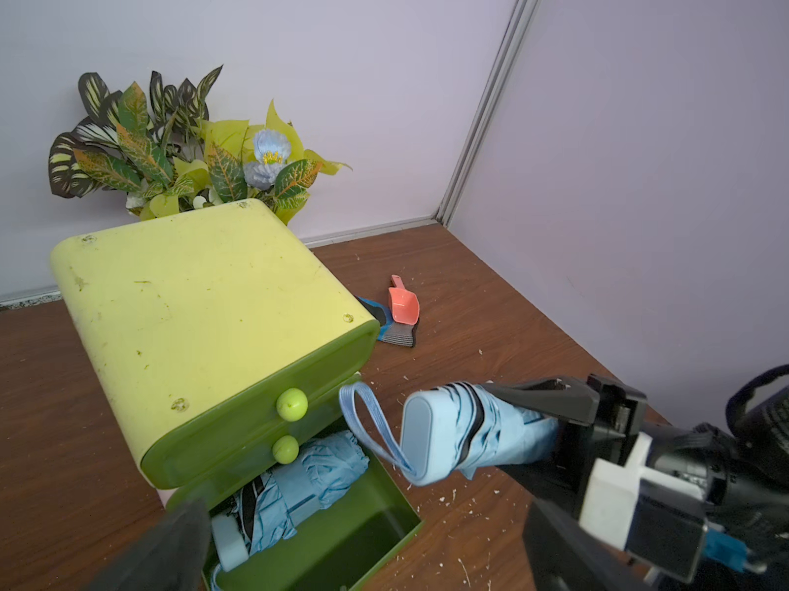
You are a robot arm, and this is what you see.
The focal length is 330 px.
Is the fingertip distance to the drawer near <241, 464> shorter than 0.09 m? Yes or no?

no

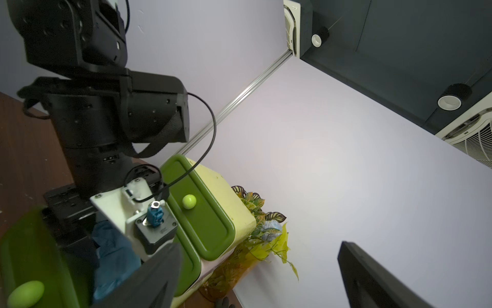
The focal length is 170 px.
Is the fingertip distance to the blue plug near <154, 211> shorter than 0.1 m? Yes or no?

no

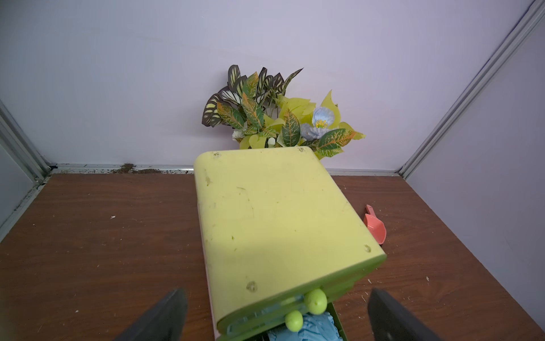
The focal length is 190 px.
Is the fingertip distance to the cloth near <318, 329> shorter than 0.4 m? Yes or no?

yes

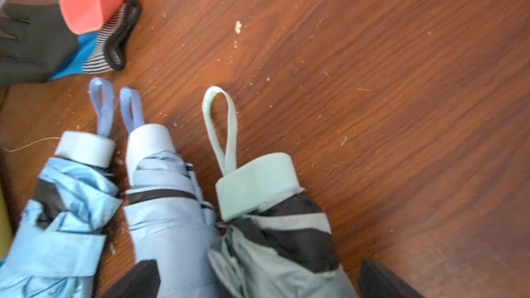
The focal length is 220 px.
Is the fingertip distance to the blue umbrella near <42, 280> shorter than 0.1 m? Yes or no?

no

